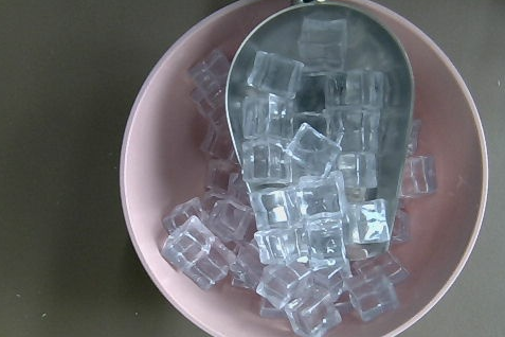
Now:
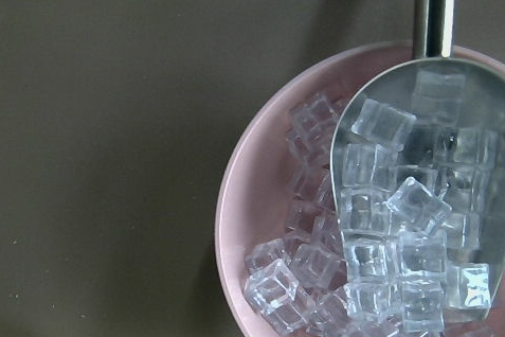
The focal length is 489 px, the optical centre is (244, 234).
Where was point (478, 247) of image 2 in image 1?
[375, 185]
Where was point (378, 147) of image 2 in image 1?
[271, 97]
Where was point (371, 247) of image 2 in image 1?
[275, 194]
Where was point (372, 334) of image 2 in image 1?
[284, 277]
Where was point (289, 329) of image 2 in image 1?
[212, 283]
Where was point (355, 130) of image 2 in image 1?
[250, 83]
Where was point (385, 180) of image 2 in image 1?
[284, 129]
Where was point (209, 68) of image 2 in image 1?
[116, 37]
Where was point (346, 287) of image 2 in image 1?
[257, 235]
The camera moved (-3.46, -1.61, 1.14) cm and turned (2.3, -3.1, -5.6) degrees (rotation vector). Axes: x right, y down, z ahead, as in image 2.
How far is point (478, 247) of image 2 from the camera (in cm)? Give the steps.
Same point in image 1: (375, 185)
Lens distortion: small
With the camera's turn undone = (375, 185) rotated by (-2.3, 3.1, 5.6) degrees = (407, 219)
Shift in x = 407 − 478 = -71 px
Pixels from centre = 407 − 244 = 163 px
Depth = (focal length × move right − pixels from centre × move ahead) / shift = (489 × (-3.46) − 163 × 1.14) / (-71) = (-1691.94 − 185.82) / (-71) = -1877.76 / (-71) = 26.4 cm
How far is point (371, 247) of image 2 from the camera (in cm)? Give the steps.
Same point in image 1: (275, 194)
Lens distortion: small
With the camera's turn undone = (275, 194) rotated by (-2.3, 3.1, 5.6) degrees = (304, 218)
Shift in x = 304 − 371 = -67 px
Pixels from centre = 304 − 244 = 60 px
Depth = (focal length × move right − pixels from centre × move ahead) / shift = (489 × (-3.46) − 60 × 1.14) / (-67) = (-1691.94 − 68.4) / (-67) = -1760.34 / (-67) = 26.3 cm
